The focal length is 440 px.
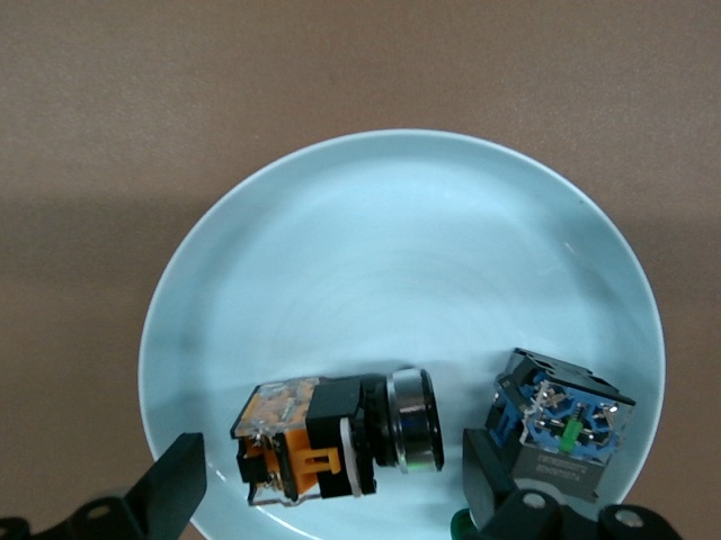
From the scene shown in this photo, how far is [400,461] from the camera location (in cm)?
14.4

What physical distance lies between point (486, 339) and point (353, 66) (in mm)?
110

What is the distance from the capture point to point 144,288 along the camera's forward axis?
165 millimetres

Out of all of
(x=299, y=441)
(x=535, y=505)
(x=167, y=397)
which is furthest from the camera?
(x=167, y=397)

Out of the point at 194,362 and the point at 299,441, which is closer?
the point at 299,441

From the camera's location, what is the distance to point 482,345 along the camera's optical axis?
16.7cm

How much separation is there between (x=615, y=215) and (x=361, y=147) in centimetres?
9.7

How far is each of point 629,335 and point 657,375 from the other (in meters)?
0.016

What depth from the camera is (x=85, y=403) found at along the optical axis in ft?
0.574

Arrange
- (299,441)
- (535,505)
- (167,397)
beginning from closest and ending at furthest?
(535,505) → (299,441) → (167,397)

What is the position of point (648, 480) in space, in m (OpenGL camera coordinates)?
(0.120, -0.087, -0.182)

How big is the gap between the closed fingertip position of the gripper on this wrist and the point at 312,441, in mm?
28

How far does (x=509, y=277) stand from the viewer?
16.1cm

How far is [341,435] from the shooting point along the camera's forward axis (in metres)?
0.137

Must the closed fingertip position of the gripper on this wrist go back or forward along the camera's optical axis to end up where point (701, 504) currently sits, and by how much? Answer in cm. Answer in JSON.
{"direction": "forward", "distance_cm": 2.0}

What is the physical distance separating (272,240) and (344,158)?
40mm

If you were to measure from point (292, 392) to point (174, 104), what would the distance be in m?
0.111

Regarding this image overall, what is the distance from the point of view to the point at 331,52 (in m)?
0.148

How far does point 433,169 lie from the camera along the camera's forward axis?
0.151 metres

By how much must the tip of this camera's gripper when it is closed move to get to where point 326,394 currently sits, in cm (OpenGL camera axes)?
(-0.3, 2.1, 1.2)

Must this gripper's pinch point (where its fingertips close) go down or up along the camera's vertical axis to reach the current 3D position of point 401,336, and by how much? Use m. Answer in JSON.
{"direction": "up", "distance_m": 0.039}

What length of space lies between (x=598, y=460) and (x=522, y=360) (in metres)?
0.041

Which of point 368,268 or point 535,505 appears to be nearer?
point 535,505

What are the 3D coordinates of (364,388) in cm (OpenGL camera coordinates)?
(0.0, -4.1, -15.6)

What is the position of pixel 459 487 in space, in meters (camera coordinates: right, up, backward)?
(0.039, -0.087, -0.178)

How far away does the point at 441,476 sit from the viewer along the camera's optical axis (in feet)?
0.581
